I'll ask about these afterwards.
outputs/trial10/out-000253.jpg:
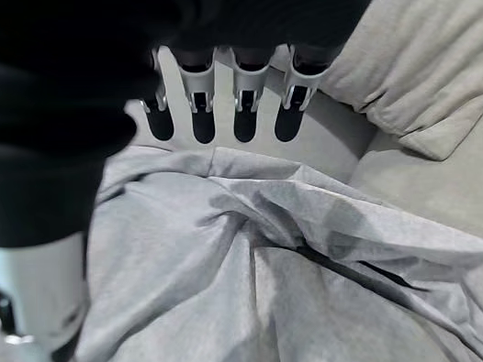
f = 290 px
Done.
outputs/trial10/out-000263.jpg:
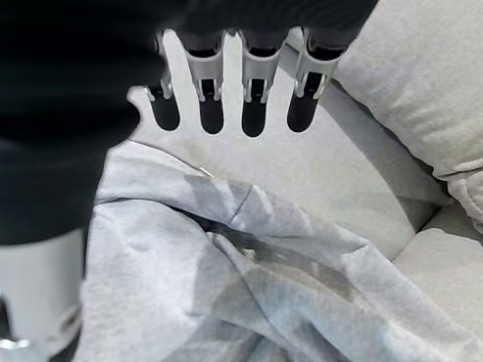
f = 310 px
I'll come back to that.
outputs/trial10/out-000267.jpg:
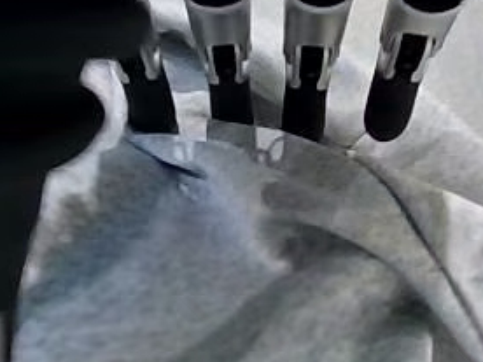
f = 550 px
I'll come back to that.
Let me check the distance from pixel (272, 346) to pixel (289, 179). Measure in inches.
2.0 inches
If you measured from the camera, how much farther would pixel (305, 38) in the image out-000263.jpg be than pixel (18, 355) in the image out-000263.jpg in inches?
1.9 inches
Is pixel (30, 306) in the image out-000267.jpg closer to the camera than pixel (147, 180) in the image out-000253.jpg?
yes
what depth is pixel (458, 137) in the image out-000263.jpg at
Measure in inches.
11.8 inches
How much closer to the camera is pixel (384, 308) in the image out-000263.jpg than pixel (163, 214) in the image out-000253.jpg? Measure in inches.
1.8 inches
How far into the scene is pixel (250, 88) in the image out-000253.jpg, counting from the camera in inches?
5.7 inches
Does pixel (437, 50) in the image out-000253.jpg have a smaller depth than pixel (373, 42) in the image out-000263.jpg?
no
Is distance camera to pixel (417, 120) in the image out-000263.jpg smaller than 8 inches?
no
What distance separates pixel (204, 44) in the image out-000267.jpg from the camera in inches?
5.7 inches
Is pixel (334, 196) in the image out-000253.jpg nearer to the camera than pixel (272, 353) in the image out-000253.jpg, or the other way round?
pixel (272, 353) in the image out-000253.jpg
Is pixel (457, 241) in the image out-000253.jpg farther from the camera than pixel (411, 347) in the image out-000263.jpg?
yes
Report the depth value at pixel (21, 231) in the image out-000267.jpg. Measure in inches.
2.4 inches
